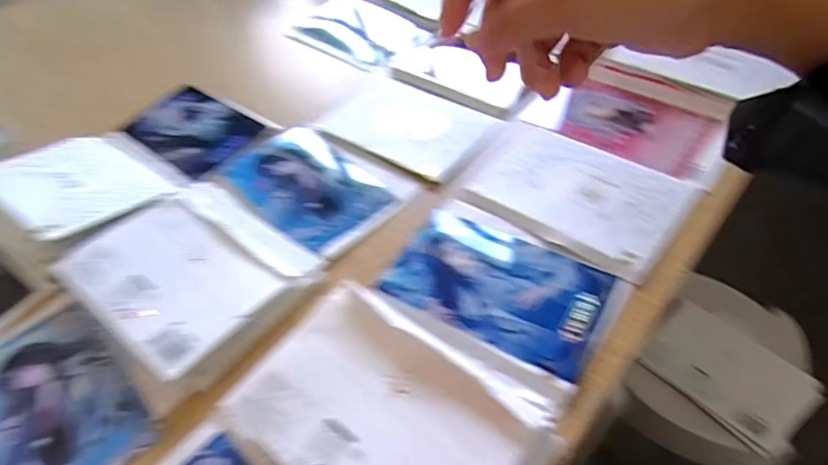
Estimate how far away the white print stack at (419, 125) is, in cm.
58.0
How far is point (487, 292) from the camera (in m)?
0.419
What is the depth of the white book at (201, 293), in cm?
44.9
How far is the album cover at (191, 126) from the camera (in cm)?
61.0
